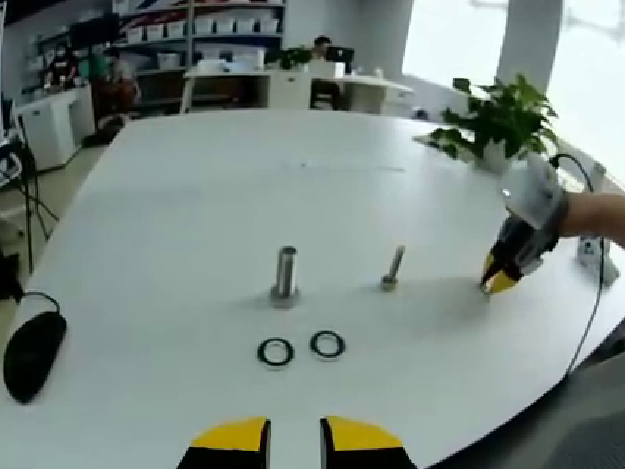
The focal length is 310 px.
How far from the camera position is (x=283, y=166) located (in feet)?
2.156

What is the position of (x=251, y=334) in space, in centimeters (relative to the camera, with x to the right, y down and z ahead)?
(-6.1, 10.0, 29.5)

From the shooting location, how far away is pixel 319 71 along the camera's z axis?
113.77 inches

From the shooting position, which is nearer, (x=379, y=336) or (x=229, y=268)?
(x=379, y=336)

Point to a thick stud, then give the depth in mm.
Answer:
(283,276), 313 mm

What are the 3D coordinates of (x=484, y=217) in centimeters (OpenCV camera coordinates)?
(37.5, -4.9, 60.4)

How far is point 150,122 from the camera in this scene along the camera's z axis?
0.950 m

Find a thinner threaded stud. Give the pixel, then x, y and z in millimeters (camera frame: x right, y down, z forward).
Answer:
(393, 267), at (98, 38, 362)

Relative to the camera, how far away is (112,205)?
1.549 ft

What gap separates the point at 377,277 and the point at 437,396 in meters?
0.173

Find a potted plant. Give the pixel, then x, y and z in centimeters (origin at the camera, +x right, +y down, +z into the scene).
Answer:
(502, 117), at (59.3, -38.6, 79.6)

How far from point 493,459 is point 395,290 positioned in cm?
23.4

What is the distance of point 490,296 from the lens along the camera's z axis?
0.391 metres

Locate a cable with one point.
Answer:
(597, 301)

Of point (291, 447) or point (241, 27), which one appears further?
point (241, 27)

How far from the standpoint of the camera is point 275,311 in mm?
325

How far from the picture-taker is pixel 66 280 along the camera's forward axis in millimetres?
314

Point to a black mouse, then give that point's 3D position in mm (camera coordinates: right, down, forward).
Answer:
[34, 353], at (-274, 106, 197)

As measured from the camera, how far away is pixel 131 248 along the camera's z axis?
382 mm

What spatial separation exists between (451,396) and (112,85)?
452.5cm

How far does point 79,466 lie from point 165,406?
0.337 ft

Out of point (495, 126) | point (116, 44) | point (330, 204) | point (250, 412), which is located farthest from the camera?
point (116, 44)
